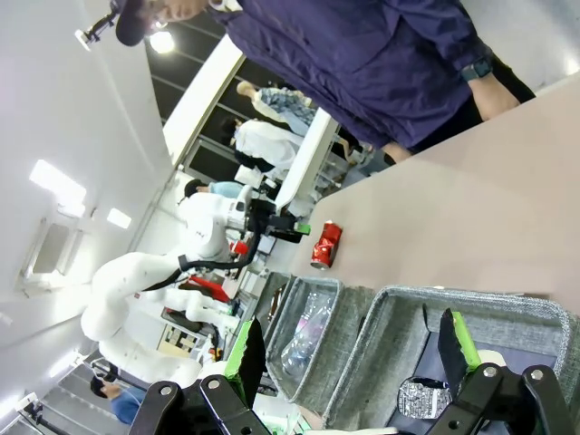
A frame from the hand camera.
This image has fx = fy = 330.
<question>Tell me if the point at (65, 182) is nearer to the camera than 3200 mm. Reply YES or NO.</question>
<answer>YES</answer>
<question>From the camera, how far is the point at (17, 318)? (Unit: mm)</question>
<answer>~2225 mm</answer>
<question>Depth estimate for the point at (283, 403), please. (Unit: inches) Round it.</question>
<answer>~38 in</answer>
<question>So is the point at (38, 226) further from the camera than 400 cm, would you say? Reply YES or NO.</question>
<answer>NO</answer>
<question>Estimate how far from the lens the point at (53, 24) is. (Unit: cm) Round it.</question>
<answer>~136 cm</answer>
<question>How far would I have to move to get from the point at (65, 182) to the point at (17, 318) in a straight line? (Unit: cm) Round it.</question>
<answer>~135 cm</answer>
